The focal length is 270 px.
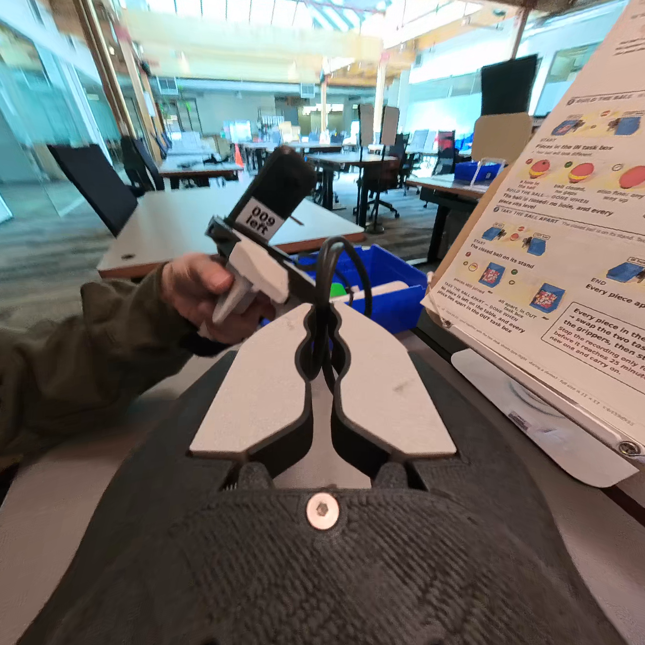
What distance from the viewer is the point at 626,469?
0.985ft

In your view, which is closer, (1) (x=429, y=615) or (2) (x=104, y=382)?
(1) (x=429, y=615)

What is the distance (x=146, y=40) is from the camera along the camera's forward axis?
4.624 m

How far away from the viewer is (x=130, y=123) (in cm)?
394.3

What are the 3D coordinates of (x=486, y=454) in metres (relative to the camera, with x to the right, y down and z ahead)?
(0.039, 0.031, 0.064)

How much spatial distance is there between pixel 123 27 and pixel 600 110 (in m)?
7.154

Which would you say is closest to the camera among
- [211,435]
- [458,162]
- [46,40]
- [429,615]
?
[429,615]

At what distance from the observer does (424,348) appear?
479mm

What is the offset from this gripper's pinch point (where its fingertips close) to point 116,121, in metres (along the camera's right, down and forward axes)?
(-2.952, -2.872, 3.731)

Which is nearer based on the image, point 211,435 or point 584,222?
point 211,435

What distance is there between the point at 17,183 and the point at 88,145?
467.8 centimetres

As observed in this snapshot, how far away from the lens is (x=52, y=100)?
14.174 ft

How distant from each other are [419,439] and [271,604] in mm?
43

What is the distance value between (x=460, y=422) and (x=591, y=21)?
27.467 feet

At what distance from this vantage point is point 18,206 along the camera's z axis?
4.088 meters

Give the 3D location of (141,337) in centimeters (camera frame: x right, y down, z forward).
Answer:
(-18.1, 1.5, 27.1)

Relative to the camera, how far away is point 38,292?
2226 mm

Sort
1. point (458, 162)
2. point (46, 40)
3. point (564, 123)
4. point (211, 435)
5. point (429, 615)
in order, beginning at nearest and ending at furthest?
1. point (429, 615)
2. point (211, 435)
3. point (564, 123)
4. point (458, 162)
5. point (46, 40)

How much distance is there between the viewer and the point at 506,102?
1427 mm

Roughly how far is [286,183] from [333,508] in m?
0.254

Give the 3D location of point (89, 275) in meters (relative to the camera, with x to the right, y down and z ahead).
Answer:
(-2.122, -0.427, 2.468)

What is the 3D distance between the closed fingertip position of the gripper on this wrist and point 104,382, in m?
0.298

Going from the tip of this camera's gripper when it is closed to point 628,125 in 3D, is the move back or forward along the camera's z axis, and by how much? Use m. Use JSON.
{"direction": "forward", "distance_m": 0.117}

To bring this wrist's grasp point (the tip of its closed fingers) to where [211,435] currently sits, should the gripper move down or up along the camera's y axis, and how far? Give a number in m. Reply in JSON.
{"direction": "down", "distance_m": 0.036}

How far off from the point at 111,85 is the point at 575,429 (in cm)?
566.6

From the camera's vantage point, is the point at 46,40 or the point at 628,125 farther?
the point at 46,40

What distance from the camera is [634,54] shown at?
273mm
